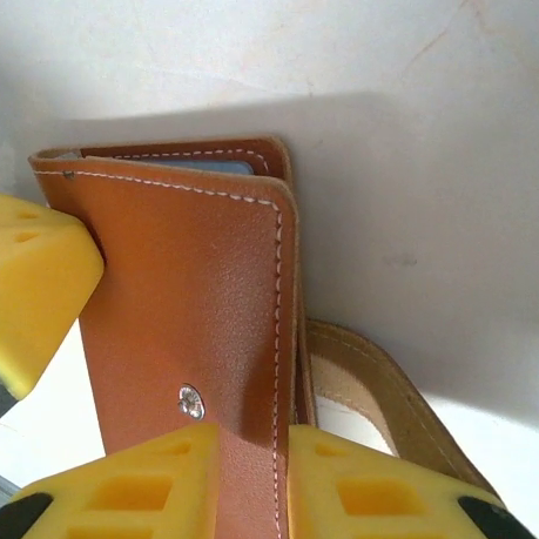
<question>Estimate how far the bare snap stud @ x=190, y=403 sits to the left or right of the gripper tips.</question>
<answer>left 1.5 cm</answer>
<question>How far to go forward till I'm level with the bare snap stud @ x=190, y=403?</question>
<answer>1.8 cm</answer>
